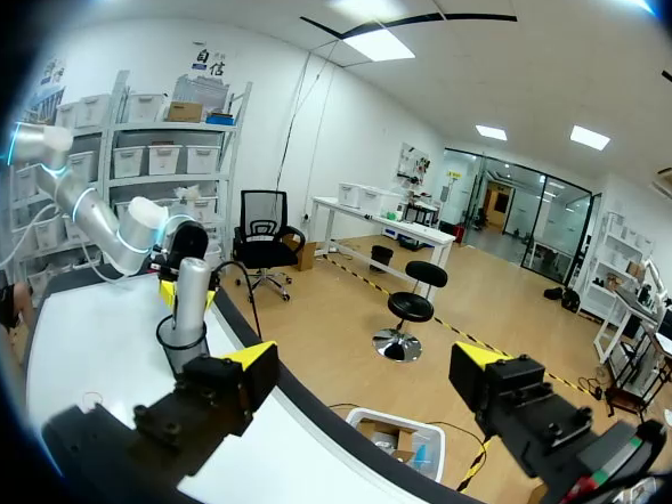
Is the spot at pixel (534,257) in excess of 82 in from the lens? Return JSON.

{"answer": true}

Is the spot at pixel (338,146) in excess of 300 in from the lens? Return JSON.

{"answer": false}

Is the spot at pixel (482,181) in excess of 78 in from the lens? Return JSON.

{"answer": true}

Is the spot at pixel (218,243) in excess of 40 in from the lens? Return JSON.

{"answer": true}

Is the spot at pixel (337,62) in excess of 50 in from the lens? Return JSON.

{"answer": true}

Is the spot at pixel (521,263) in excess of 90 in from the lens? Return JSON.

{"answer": true}

